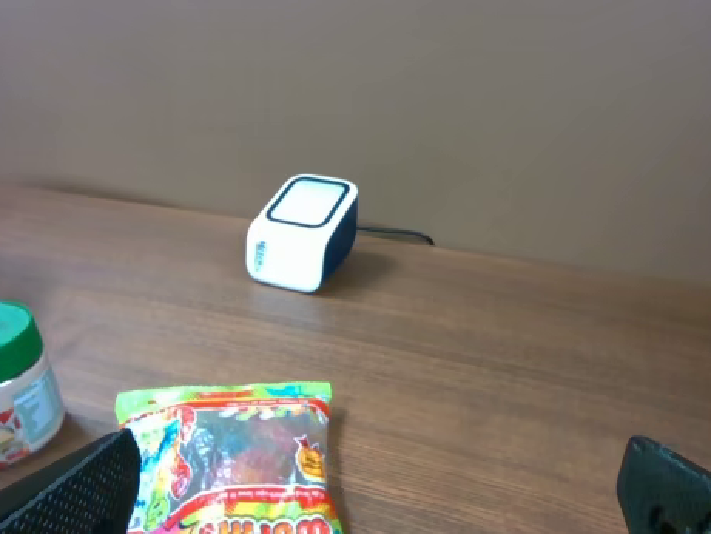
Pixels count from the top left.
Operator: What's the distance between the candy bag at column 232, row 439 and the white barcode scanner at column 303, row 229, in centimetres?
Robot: 25.8 centimeters
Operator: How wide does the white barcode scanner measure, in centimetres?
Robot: 11.1 centimeters
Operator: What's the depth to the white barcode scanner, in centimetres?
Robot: 50.3 centimeters
